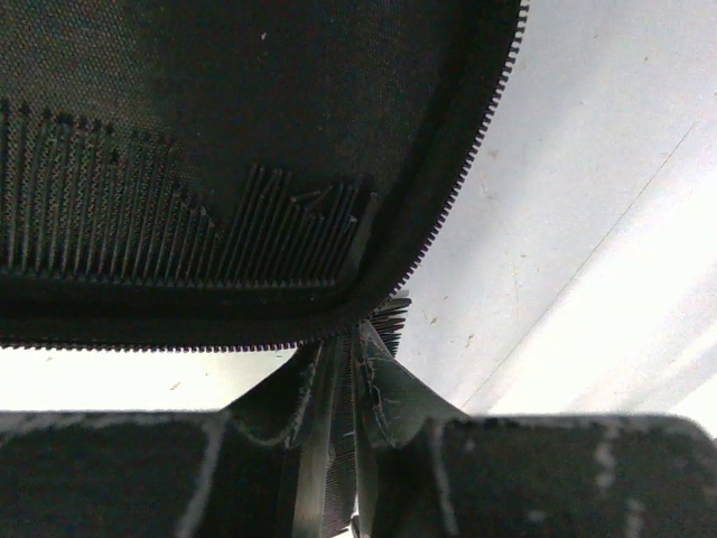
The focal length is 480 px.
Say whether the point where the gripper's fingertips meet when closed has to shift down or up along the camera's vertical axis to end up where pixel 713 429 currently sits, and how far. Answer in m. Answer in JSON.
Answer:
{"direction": "down", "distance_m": 0.138}

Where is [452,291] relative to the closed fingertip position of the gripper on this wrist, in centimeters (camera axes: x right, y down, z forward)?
(3.8, -1.1, 1.6)

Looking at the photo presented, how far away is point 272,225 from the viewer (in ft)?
0.330

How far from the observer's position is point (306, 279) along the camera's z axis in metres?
0.112

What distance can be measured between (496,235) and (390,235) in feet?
0.177

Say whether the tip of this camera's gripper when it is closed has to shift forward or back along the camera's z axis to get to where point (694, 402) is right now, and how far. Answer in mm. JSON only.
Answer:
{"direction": "forward", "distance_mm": 235}

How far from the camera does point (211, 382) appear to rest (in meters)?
0.149

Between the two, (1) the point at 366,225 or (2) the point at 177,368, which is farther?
(2) the point at 177,368

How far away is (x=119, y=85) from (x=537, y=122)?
0.101 metres

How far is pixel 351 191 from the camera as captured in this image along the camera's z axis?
103 millimetres

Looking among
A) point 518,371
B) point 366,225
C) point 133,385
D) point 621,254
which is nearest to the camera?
point 366,225

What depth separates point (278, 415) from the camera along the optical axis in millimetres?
75

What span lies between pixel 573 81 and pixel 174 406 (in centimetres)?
14.7

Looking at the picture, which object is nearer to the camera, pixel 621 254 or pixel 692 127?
pixel 692 127

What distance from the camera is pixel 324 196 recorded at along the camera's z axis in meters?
0.101

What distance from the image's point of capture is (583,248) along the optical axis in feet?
0.579

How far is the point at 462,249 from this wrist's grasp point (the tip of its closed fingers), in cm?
4.6

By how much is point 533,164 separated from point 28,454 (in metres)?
0.135

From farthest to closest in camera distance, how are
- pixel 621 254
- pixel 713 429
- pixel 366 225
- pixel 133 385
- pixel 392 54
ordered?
1. pixel 713 429
2. pixel 621 254
3. pixel 133 385
4. pixel 366 225
5. pixel 392 54

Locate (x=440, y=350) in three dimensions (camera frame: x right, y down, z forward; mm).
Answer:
(32, 31, 188)

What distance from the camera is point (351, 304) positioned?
12.0 cm

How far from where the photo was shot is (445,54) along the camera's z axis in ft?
0.305

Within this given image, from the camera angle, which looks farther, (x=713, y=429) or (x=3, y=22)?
(x=713, y=429)

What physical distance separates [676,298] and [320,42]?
230 mm

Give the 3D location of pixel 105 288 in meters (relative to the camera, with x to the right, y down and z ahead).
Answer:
(-0.050, 0.004, 0.093)

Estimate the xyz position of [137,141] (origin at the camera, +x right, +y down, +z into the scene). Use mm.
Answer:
(-38, -22, 80)
